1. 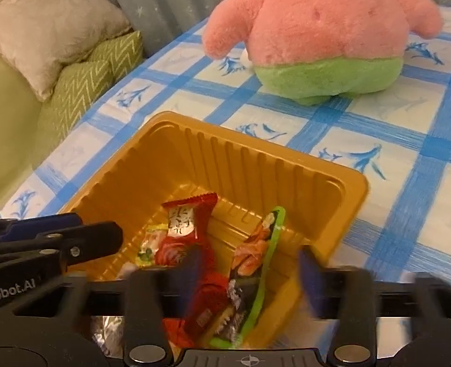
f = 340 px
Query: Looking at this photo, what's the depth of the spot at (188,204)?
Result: The distance from the camera to the spot at (188,204) comes out to 11.3in.
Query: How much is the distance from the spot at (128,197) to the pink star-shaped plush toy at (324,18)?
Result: Going straight from the spot at (128,197) to the pink star-shaped plush toy at (324,18) covers 9.1in.
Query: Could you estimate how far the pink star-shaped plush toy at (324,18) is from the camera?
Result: The image puts the pink star-shaped plush toy at (324,18) at a depth of 10.2in.
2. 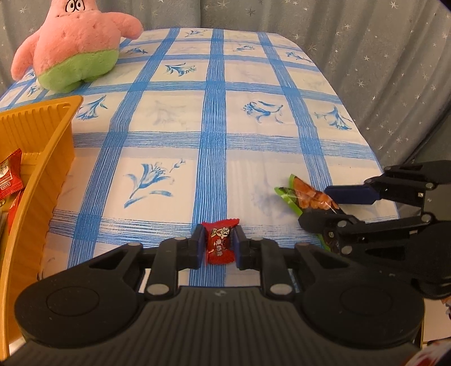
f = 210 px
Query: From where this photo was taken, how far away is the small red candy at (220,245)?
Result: The estimated depth of the small red candy at (220,245) from the camera is 5.5in.
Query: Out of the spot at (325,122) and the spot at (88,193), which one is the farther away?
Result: Of the spot at (325,122) and the spot at (88,193), the one sitting further away is the spot at (325,122).
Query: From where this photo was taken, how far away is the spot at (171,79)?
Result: The image puts the spot at (171,79) at a depth of 11.5in.
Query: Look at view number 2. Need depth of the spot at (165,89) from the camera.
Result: The distance from the camera to the spot at (165,89) is 10.8in.
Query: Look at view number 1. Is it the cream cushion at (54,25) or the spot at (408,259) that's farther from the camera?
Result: Between the cream cushion at (54,25) and the spot at (408,259), the object deeper in the scene is the cream cushion at (54,25).
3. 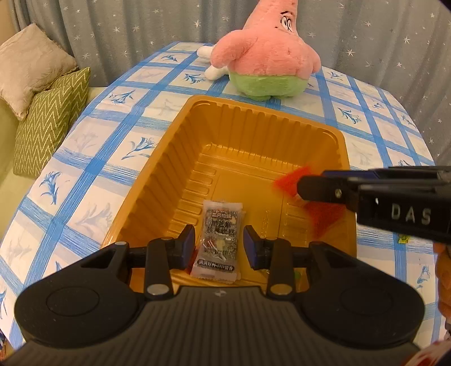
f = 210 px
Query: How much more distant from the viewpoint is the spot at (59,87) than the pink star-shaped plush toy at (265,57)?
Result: The spot at (59,87) is more remote from the camera than the pink star-shaped plush toy at (265,57) by 13.7in.
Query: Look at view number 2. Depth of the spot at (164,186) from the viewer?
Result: Seen from the camera, the spot at (164,186) lies at a depth of 7.6in.
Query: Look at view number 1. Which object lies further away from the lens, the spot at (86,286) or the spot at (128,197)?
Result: In terms of distance to the camera, between the spot at (86,286) and the spot at (128,197) the larger belongs to the spot at (128,197).
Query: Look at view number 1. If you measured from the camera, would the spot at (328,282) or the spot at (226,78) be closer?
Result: Looking at the spot at (328,282) and the spot at (226,78), the camera sits closer to the spot at (328,282).
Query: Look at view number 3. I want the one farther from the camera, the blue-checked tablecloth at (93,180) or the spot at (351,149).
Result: In terms of distance to the camera, between the blue-checked tablecloth at (93,180) and the spot at (351,149) the larger belongs to the spot at (351,149).
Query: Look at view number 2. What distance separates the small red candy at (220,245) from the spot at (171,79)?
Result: A string stretched from the small red candy at (220,245) to the spot at (171,79) would measure 10.2in.
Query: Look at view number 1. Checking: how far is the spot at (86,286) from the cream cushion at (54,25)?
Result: Measured in 3D, the distance from the spot at (86,286) to the cream cushion at (54,25) is 44.7in.
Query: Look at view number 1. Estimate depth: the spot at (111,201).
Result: The estimated depth of the spot at (111,201) from the camera is 11.9in.
